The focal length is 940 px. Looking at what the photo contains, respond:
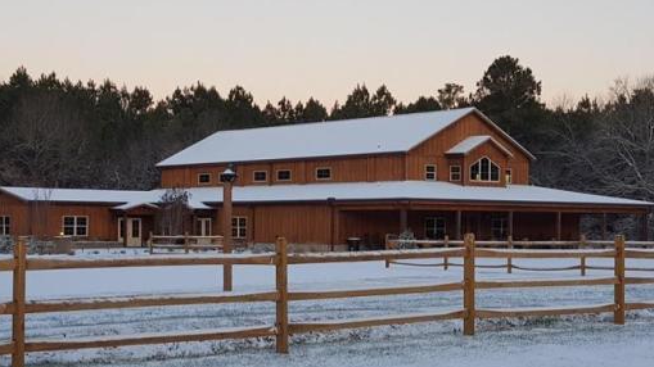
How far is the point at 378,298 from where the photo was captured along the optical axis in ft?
62.1

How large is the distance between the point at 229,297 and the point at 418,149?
36.9 meters

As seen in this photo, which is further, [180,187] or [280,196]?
[180,187]

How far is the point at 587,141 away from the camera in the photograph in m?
72.4

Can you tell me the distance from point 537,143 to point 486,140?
28.9 metres

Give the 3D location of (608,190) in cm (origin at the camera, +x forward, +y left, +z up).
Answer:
(6320, -1889, -47)

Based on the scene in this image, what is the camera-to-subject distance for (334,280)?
23248 mm

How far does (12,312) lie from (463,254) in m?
6.19

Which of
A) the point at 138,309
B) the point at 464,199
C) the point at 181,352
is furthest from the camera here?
the point at 464,199

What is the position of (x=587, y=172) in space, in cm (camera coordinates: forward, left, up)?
(6826, -1890, 79)

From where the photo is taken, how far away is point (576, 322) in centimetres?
1485

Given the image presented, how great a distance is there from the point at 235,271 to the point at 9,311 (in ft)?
64.1

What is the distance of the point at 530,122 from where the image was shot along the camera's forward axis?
77561 mm

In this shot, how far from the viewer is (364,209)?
146 feet

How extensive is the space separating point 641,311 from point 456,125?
33580 mm

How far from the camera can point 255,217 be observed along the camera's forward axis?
48567 mm

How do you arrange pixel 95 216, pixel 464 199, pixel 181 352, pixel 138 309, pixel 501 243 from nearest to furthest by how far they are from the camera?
pixel 181 352, pixel 138 309, pixel 501 243, pixel 464 199, pixel 95 216

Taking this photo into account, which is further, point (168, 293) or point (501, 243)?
point (501, 243)

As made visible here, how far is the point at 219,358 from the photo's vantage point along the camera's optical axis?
10999 mm

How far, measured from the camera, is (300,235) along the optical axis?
45936 mm

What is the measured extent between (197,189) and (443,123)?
16.2 m

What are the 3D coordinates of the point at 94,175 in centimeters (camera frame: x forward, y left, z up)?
(7450, 1832, 65)

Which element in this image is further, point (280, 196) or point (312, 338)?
point (280, 196)
